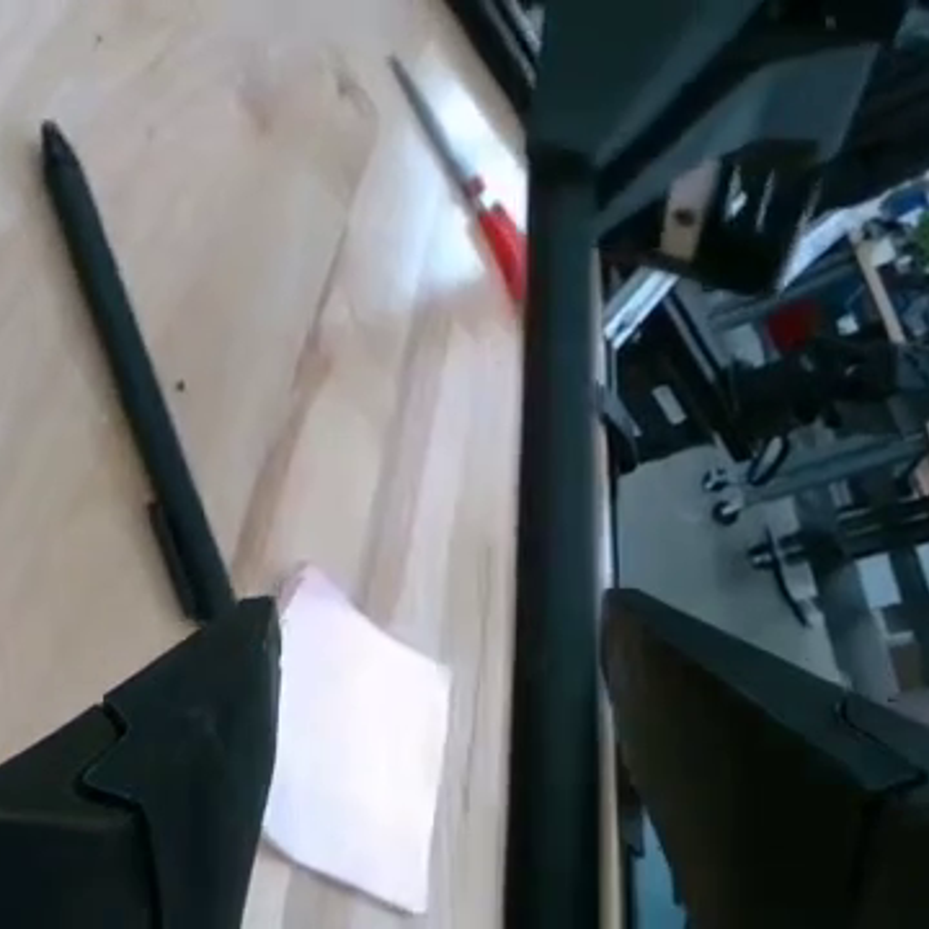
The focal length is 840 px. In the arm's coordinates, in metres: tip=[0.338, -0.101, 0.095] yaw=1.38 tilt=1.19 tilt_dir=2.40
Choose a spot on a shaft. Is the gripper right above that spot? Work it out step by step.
Shaft: pixel (558, 388)
Spot straight below the gripper: (10, 738)
Gap right in the image ≈ -0.011 m (measured in the arm's xy plane; from this camera angle, the point appears right of the landing spot)
Gap up in the image ≈ 0.018 m
Image right, in the arm's axes = (cos(yaw), sin(yaw)) = (cos(1.38), sin(1.38)) = (0.190, 0.982)
Image up, in the arm's axes = (-sin(yaw), cos(yaw)) = (-0.982, 0.190)
Move = gap right × image right + gap up × image up = -0.011 × (0.190, 0.982) + 0.018 × (-0.982, 0.190) = (-0.020, -0.007) m
Goal = tip + move = (0.338, -0.101) + (-0.020, -0.007) = (0.318, -0.108) m
Length of the move = √((-0.020)² + (-0.007)²) = 0.021 m
Lined up (within 0.02 m)? 0.021 ≥ 0.02, so no
